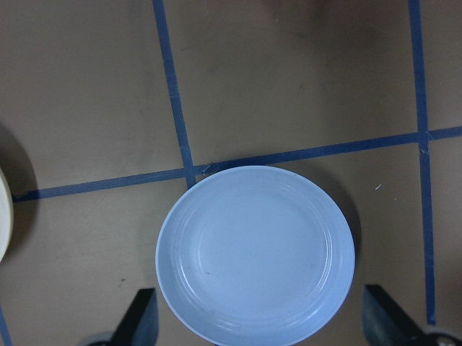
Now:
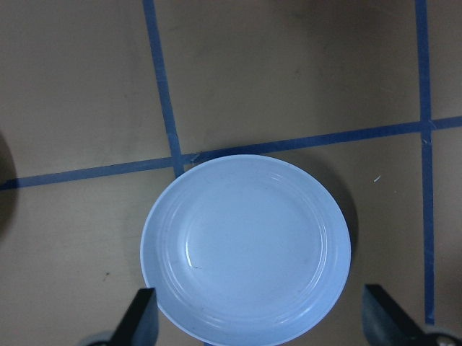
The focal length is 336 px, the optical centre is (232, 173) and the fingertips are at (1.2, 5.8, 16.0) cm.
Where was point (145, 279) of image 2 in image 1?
[160, 285]
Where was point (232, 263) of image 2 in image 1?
[242, 269]
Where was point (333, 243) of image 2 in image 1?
[338, 248]
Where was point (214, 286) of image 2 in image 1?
[225, 291]
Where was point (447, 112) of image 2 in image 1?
[443, 123]
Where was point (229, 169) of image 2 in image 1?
[238, 179]
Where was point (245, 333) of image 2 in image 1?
[255, 335]
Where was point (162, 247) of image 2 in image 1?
[176, 254]
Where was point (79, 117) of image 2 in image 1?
[97, 132]
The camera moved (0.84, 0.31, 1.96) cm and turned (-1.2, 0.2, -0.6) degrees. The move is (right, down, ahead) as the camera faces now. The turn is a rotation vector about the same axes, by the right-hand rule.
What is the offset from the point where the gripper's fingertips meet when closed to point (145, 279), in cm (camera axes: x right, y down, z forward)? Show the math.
In image 1: (160, 285)
Lens distortion: small
With the camera's turn undone = (160, 285) rotated by (1.2, -0.2, 0.6) degrees = (158, 277)
Disparity in x = 158 - 145 = 13 px
Pixels from centre = 158 - 232 = -74 px
Depth = (focal length × move right - pixels from centre × move ahead) / disparity = (336 × 0.84 - (-74) × 1.96) / 13 = (282.24 - (-145.04)) / 13 = 427.28 / 13 = 32.9 cm
Right of the camera = (x - centre x) × depth / focal length = (145 - 232) × 32.9 / 336 = -8.5 cm
Down from the camera = (y - centre y) × depth / focal length = (279 - 173) × 32.9 / 336 = 10.4 cm
From the fingertips = (right, down, depth) - fingertips = (-8.5, 10.4, 32.9) - (1.2, 5.8, 16.0) = (-9.7, 4.6, 16.9) cm
Between the fingers? no
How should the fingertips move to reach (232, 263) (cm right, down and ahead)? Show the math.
In image 1: (242, 269)
Lens distortion: small
With the camera's turn undone = (242, 269) rotated by (1.2, -0.2, 0.6) degrees = (240, 262)
Disparity in x = 240 - 232 = 8 px, too small to triangulate
Depth by eye ≈ 34.5 cm
Right of the camera = (x - centre x) × depth / focal length = (232 - 232) × 34.5 / 336 = 0.0 cm
Down from the camera = (y - centre y) × depth / focal length = (263 - 173) × 34.5 / 336 = 9.2 cm
From the fingertips = (right, down, depth) - fingertips = (0.0, 9.2, 34.5) - (1.2, 5.8, 16.0) = (-1.2, 3.4, 18.5) cm
Between the fingers? no
